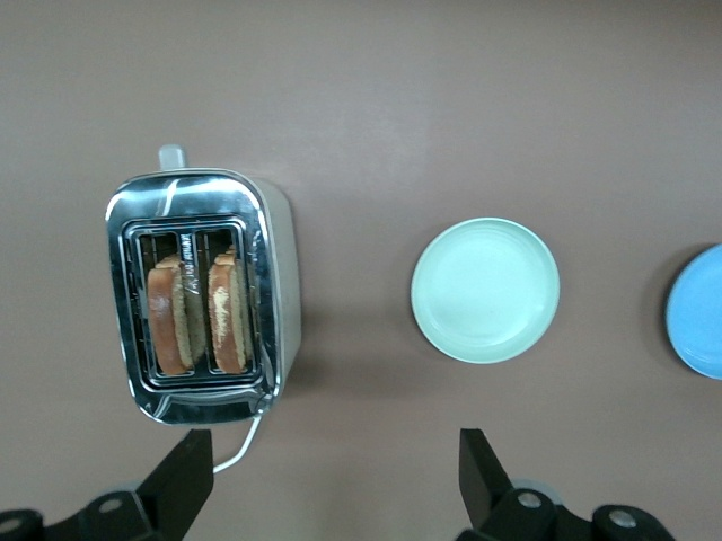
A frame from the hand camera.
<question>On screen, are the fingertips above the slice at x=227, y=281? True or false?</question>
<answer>False.</answer>
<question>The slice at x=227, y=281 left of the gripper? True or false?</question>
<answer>True.</answer>
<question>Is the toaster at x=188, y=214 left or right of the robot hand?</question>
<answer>It's left for the toaster at x=188, y=214.</answer>
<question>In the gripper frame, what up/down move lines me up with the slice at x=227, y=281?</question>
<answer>The TCP, moving up or down in the gripper's frame to center on the slice at x=227, y=281, needs to go 39 mm up.</answer>
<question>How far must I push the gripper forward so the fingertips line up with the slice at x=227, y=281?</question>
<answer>About 214 mm.</answer>
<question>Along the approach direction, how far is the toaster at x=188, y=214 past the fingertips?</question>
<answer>240 mm in the pointing direction.</answer>
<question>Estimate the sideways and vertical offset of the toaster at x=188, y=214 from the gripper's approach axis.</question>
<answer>It's 149 mm left and 97 mm up in the gripper's frame.</answer>
